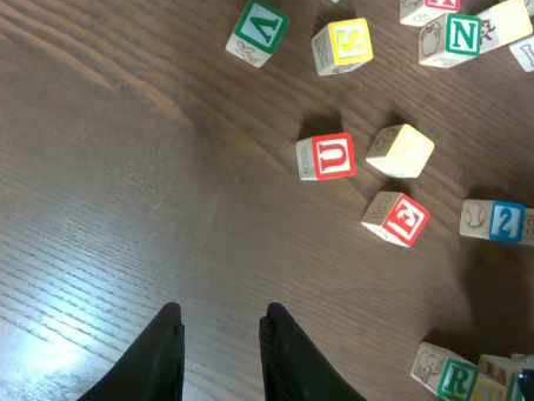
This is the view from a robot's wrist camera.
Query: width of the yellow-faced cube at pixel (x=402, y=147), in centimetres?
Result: That'd be about 4.0 centimetres.
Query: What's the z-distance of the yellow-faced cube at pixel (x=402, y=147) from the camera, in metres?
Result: It's about 0.274 metres away.
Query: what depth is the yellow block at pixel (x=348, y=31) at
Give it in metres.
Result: I'd estimate 0.266 metres.
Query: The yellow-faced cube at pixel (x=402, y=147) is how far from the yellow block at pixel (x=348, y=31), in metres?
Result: Just about 0.091 metres.
